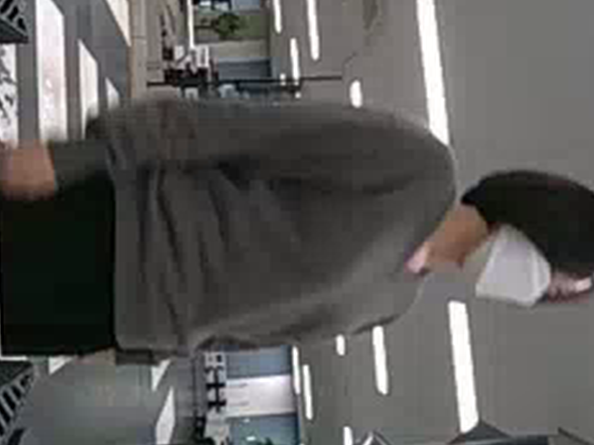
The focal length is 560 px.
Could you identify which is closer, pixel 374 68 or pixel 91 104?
pixel 91 104

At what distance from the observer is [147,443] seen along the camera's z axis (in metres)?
5.844

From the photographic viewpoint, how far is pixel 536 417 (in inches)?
132.32

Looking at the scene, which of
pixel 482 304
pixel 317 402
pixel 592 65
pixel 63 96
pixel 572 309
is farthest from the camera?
pixel 317 402

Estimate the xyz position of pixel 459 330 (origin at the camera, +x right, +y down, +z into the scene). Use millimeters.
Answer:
(1179, 793, 4306)

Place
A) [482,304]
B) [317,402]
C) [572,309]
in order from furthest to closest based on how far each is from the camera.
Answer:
[317,402]
[482,304]
[572,309]

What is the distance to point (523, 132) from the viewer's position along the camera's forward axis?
10.697 feet

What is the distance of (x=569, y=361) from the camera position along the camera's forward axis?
301.2 centimetres

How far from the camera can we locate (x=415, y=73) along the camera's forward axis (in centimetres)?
485.8

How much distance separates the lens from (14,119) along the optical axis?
258.2 centimetres

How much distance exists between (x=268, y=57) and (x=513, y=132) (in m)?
5.423

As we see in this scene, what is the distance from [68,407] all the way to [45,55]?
2.087 m

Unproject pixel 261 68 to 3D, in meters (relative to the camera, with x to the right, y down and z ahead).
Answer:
(-0.545, -2.287, 8.168)

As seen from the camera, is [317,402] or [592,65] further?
[317,402]

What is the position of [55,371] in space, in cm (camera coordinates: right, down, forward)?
(-134.0, 82.9, 299.9)

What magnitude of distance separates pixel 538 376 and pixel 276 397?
254.62 inches

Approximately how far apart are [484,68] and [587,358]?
182.5 cm

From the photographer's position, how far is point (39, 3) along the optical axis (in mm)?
3078

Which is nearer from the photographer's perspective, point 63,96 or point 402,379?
point 63,96

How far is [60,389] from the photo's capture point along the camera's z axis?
308.5 centimetres

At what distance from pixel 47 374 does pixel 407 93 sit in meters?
3.748

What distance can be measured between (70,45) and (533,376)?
3.595 m

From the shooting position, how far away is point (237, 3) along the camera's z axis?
26.802ft
